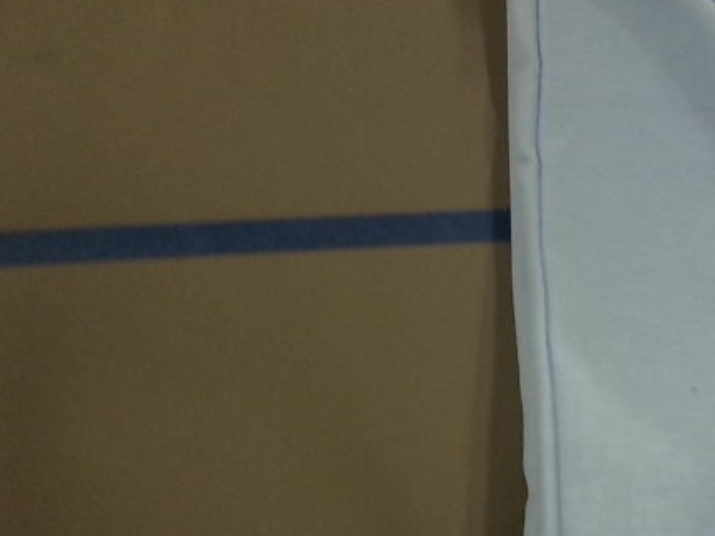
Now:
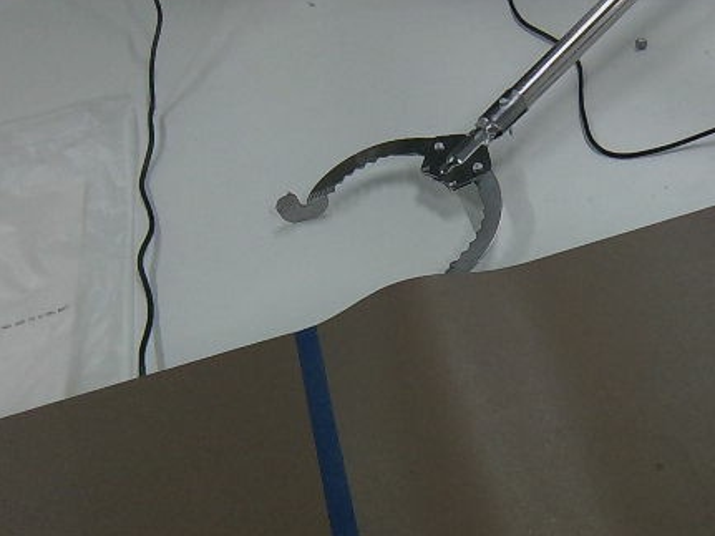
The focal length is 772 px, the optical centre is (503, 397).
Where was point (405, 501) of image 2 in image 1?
out of view
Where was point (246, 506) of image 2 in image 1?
out of view
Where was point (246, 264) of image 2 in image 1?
out of view
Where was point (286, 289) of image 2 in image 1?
out of view
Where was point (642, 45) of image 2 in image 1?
out of view
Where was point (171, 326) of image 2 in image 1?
out of view
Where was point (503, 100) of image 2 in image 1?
out of view
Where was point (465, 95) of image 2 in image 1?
out of view
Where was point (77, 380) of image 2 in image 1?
out of view
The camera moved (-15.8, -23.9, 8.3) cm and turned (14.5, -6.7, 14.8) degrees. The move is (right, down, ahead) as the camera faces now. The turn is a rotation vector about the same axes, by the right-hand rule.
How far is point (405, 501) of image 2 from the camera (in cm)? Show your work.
Same point in image 1: out of view, so can't triangulate
Depth ≈ 29.5 cm
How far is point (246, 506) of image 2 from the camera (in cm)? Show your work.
Same point in image 1: out of view, so can't triangulate
Depth ≈ 30.1 cm
